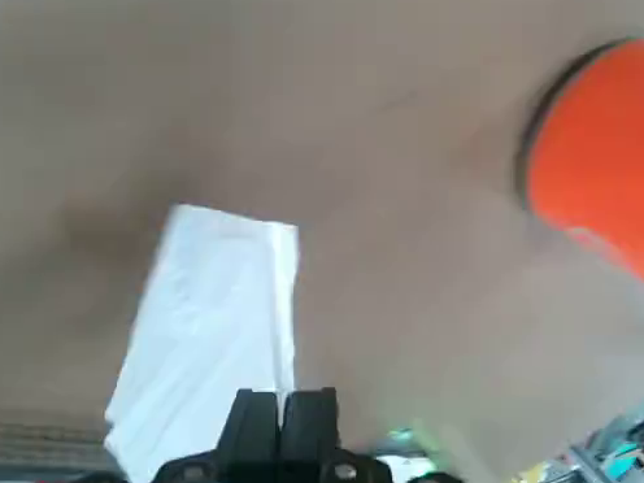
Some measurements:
The surface at (351,244) and the surface at (95,201): which of them is farther from the lens? Answer: the surface at (351,244)
Estimate how far from the lens the surface at (91,264) is. Answer: roughly 35.8 centimetres
Is the surface at (339,457) less than 20 centimetres away from where the picture was taken? Answer: yep
So how far away from us is the surface at (212,170) in this picture? Answer: roughly 35.9 centimetres
depth from camera for the surface at (173,66) Answer: roughly 31.7 centimetres
Let me know the depth of the surface at (392,448). Answer: roughly 62.8 centimetres
